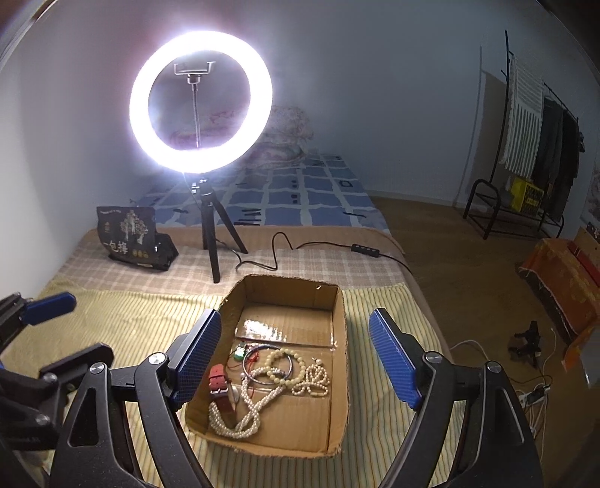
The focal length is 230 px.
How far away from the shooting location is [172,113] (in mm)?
307

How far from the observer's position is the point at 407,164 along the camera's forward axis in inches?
61.64

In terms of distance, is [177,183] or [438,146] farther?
[438,146]

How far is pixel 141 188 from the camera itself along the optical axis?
0.867m

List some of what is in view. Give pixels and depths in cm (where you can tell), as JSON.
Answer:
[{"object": "yellow striped cloth", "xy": [124, 323], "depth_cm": 33.4}, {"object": "long pearl necklace", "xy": [254, 410]}, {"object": "shallow cardboard box", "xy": [339, 375], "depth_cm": 26.0}, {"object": "lit ring light", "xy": [201, 101]}, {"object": "small black tripod", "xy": [212, 233], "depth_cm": 43.6}, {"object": "smaller pearl strand", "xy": [313, 381]}]

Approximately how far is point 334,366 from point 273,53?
169.4 cm

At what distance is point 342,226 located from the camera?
2.115 ft

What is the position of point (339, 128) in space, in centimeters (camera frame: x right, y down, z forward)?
(31.4, -84.5, 143.7)

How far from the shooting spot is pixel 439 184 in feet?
5.333

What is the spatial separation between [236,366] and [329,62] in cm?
168.5

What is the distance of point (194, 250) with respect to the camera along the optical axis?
530 mm

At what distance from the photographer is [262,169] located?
111.8cm

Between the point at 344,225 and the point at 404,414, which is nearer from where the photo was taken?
the point at 404,414

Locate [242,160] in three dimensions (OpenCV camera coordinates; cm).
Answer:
(-27.0, -45.6, 109.6)

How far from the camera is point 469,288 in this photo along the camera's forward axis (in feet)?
2.941

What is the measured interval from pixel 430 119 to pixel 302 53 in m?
1.050

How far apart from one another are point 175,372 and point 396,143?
5.976ft

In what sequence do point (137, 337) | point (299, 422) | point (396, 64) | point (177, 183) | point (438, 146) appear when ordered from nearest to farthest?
point (299, 422) < point (137, 337) < point (177, 183) < point (396, 64) < point (438, 146)
